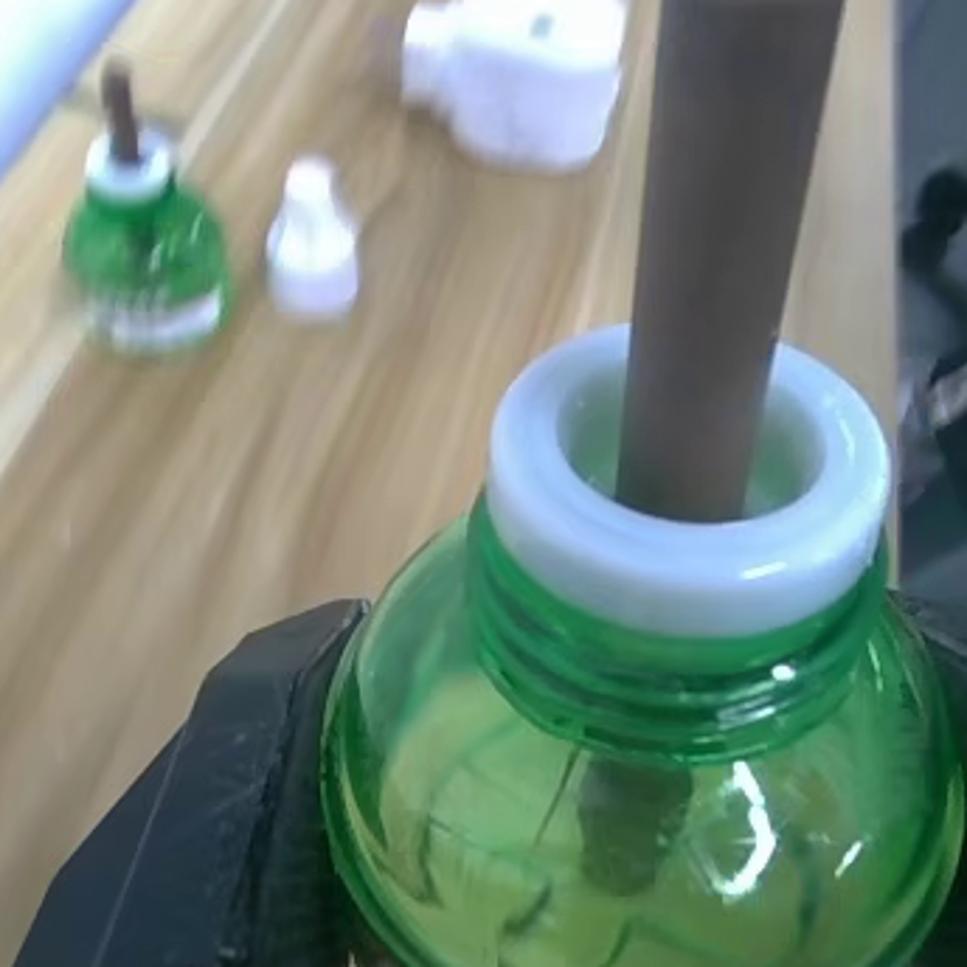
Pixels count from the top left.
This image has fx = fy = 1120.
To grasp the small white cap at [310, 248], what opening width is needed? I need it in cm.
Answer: 2.4
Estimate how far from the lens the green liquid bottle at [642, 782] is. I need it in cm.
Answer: 6.6
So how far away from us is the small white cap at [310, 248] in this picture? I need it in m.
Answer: 0.312
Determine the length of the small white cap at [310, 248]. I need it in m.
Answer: 0.044
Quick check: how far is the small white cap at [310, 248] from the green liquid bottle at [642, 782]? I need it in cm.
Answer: 27.0
